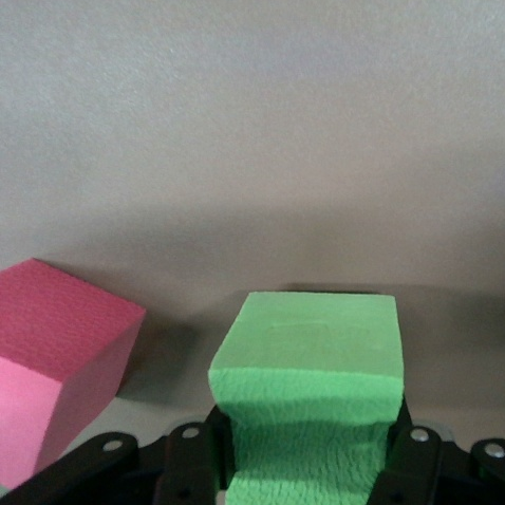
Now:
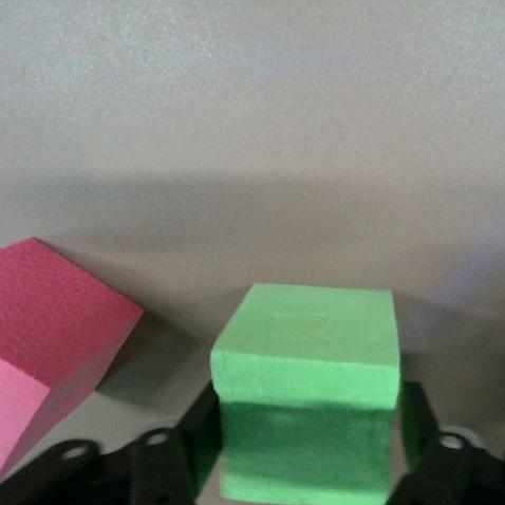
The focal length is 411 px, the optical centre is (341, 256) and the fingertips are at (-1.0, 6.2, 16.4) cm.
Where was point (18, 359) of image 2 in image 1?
[29, 361]
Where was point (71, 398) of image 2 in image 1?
[90, 398]
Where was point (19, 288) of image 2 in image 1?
[24, 302]
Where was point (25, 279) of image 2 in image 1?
[29, 294]
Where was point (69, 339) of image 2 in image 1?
[75, 341]
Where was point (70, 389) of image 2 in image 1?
[87, 386]
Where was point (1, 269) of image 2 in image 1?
[5, 288]
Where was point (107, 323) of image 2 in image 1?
[111, 324]
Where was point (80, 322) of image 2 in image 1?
[85, 326]
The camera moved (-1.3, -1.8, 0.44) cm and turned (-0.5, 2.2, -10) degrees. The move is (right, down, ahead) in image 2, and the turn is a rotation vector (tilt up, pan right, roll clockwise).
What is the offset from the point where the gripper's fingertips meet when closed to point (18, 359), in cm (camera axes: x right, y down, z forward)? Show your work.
In image 1: (29, 361)
Lens distortion: small
With the camera's turn undone = (29, 361) rotated by (0.5, -2.2, 10) degrees = (-10, 302)
Shift in y = 302 - 359 = -57 px
Pixels from centre = 302 - 256 = 46 px
Depth = (focal length * move down - pixels from centre * move ahead) / shift = (411 * (-1.8) - 46 * 0.44) / (-57) = (-739.8 - 20.24) / (-57) = -760.04 / (-57) = 13.3 cm
Right of the camera ≈ -10.6 cm
Down from the camera ≈ 3.4 cm
From the fingertips = (right, down, depth) - fingertips = (-10.6, 3.4, 13.3) - (-1.0, 6.2, 16.4) = (-9.6, -2.8, -3.1) cm
Between the fingers? no
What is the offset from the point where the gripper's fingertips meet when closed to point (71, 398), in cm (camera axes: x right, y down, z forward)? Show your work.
In image 1: (90, 398)
Lens distortion: small
With the camera's turn undone = (90, 398) rotated by (0.5, -2.2, 10) degrees = (47, 349)
Shift in y = 349 - 398 = -49 px
Pixels from centre = 349 - 256 = 93 px
Depth = (focal length * move down - pixels from centre * move ahead) / shift = (411 * (-1.8) - 93 * 0.44) / (-49) = (-739.8 - 40.92) / (-49) = -780.72 / (-49) = 15.9 cm
Right of the camera ≈ -10.6 cm
Down from the camera ≈ 5.6 cm
From the fingertips = (right, down, depth) - fingertips = (-10.6, 5.6, 15.9) - (-1.0, 6.2, 16.4) = (-9.6, -0.6, -0.5) cm
Between the fingers? no
